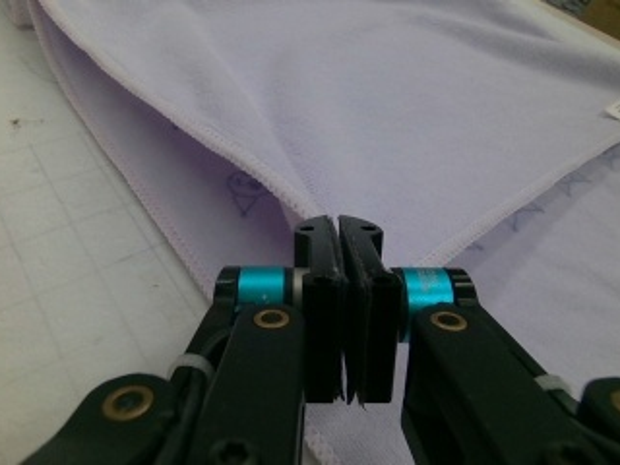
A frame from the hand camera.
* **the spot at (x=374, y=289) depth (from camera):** 7.7 cm
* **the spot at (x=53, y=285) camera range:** 13.2 cm
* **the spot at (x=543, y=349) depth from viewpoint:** 15.8 cm
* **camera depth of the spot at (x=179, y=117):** 16.5 cm
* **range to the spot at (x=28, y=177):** 15.8 cm
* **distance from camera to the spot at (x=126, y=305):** 13.4 cm
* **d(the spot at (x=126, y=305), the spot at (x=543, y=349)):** 14.9 cm
